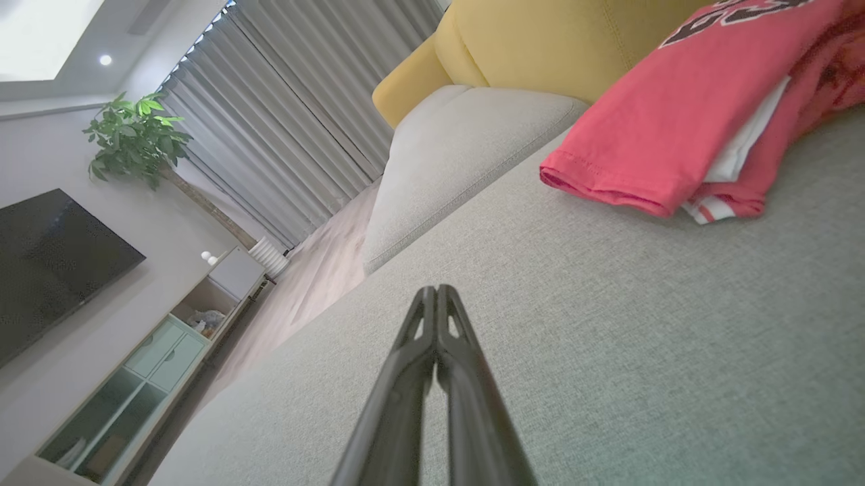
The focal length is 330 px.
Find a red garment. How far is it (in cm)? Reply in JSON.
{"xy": [632, 159], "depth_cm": 21.3}
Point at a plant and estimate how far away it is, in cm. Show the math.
Location: (142, 144)
Edges: (98, 177), (161, 116)
Size in pixels = √((161 - 98)² + (177 - 116)²) = 88 px
True size ≈ 71.1 cm
Distance from the camera = focal length × true size / size in pixels = 330 × 71.1 / 88 = 266.6 cm
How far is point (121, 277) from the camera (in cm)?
224.1
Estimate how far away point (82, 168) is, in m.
2.45
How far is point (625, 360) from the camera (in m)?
0.16
